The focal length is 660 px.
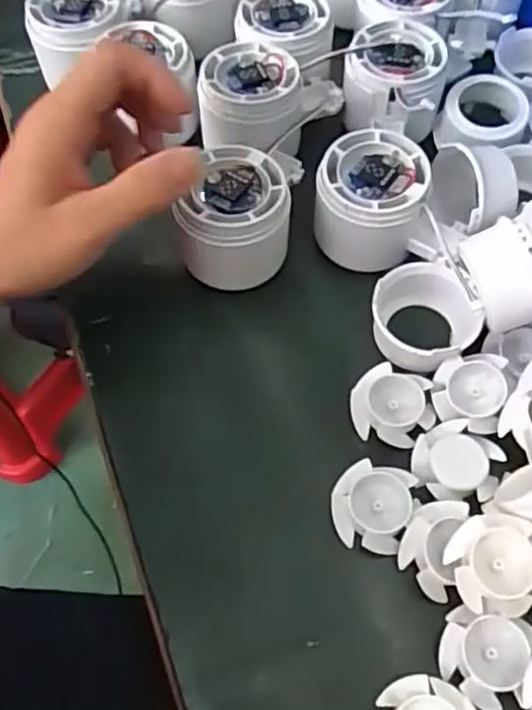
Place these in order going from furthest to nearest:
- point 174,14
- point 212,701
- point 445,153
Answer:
1. point 174,14
2. point 445,153
3. point 212,701

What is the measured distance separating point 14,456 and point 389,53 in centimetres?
83.2

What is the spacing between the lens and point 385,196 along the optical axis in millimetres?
330

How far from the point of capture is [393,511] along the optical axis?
0.966 feet

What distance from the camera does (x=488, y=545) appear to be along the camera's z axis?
27.0cm

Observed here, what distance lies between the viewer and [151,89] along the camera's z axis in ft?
0.934

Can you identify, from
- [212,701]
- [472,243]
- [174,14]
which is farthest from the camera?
[174,14]

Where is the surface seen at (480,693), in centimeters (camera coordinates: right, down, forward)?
(8.5, 13.5, 25.4)

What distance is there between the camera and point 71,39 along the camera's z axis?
1.270ft

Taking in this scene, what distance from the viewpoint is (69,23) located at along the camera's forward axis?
393 mm

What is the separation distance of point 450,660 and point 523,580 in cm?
4.4

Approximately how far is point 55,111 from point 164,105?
4.5 cm

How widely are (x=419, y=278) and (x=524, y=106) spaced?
0.129m

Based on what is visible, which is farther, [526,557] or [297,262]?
[297,262]

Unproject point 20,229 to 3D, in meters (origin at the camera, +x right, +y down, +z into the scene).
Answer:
(-0.103, -0.052, 0.283)

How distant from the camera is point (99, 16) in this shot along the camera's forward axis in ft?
1.285

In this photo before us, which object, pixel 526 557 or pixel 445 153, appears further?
pixel 445 153

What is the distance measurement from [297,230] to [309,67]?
0.316 ft

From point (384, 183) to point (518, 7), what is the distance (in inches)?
7.58

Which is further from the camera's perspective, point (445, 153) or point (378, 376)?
point (445, 153)

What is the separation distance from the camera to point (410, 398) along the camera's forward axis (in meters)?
0.320

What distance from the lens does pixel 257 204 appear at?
1.058 feet

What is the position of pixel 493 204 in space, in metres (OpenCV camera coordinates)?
(0.116, -0.077, 0.334)
